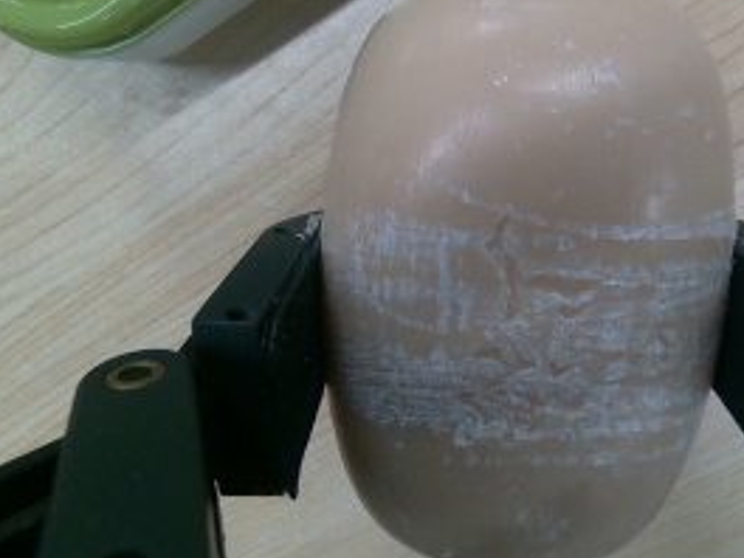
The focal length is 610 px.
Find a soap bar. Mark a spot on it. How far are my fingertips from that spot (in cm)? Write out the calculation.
Where the fingertips would meet: pixel (503, 288), depth ≈ 11.4 cm
Soap bar: pixel (528, 226), depth ≈ 6.4 cm
Ahead = object depth - fingertip depth = 6.4 - 11.4 = -5.0 cm
Right of the fingertips ≈ -0.2 cm
Down from the fingertips ≈ -1.0 cm
Total distance = √(ahead² + right² + down²) = √((-5.0)² + (-0.2)² + (-1.0)²) = 5.1 cm
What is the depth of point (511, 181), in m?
0.06
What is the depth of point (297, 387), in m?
0.07
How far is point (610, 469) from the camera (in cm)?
7.4
